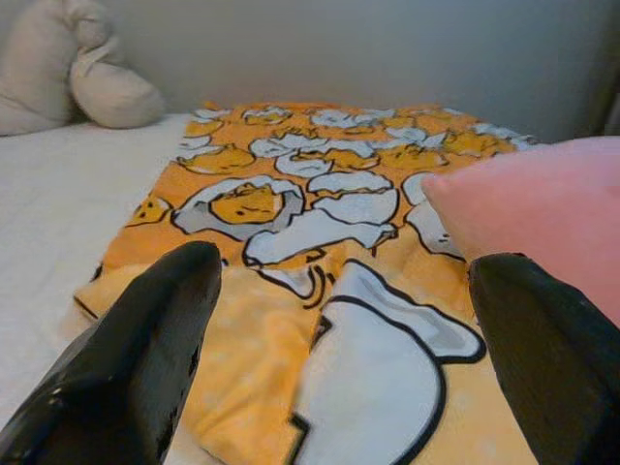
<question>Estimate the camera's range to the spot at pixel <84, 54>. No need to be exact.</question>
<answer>36 inches</answer>
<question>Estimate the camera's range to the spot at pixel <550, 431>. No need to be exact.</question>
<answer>3 inches</answer>
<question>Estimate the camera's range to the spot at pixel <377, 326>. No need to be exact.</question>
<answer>10 inches</answer>
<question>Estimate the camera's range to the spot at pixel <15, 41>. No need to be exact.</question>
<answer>35 inches</answer>
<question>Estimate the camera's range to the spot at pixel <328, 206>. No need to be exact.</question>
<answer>22 inches</answer>
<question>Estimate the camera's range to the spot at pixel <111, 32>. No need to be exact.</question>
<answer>37 inches</answer>
